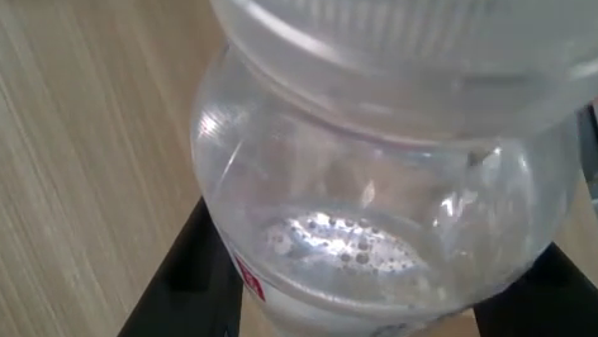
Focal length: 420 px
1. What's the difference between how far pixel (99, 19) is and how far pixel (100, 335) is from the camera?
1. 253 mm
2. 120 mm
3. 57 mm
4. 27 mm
3.
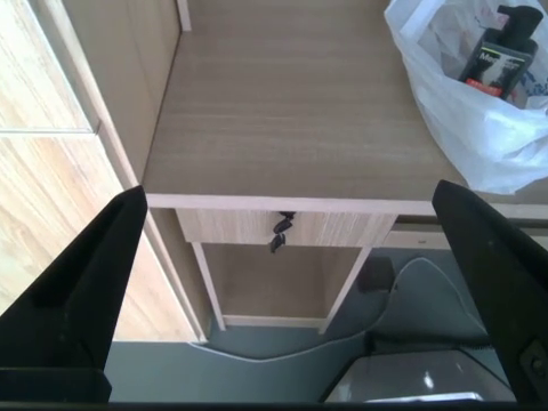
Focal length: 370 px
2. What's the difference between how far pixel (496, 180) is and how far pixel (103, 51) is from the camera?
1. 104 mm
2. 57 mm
1.
